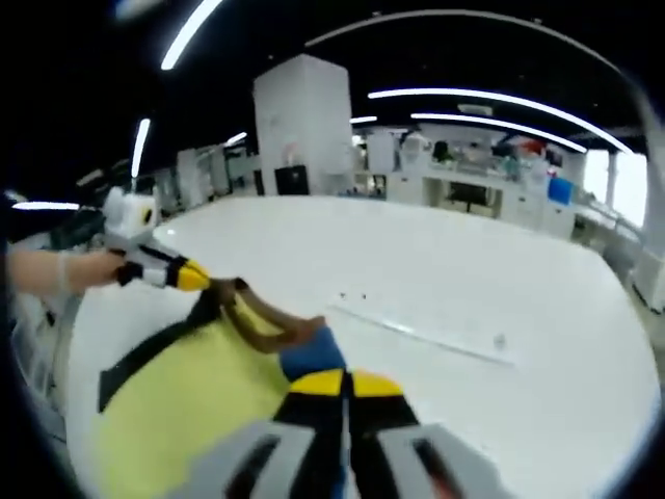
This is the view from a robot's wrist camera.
Measured in 3D, the distance from the yellow garment at (187, 400) to pixel (439, 251) is 49.9 cm.
The camera is separated from the yellow garment at (187, 400) by 15.5 cm.
In this image, the depth of pixel (439, 251) is roughly 43.6 cm.
Pixel (320, 291) appears at a camera distance of 34.3 cm.
Along the camera's viewing axis, pixel (298, 102) is 208.6 cm out.
